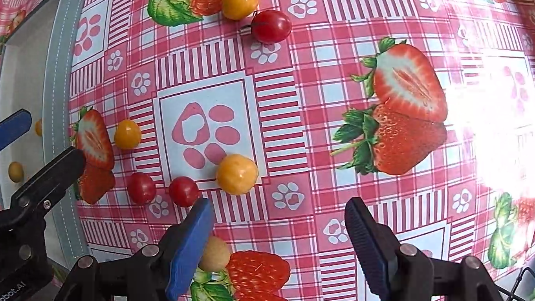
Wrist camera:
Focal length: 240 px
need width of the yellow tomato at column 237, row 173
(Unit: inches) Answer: 0.9 in
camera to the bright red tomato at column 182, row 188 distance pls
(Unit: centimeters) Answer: 14.2 cm
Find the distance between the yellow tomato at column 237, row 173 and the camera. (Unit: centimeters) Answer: 13.5 cm
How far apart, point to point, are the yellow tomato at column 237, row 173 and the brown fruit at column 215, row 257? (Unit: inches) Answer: 2.3 in
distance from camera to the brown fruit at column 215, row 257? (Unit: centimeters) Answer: 13.7 cm
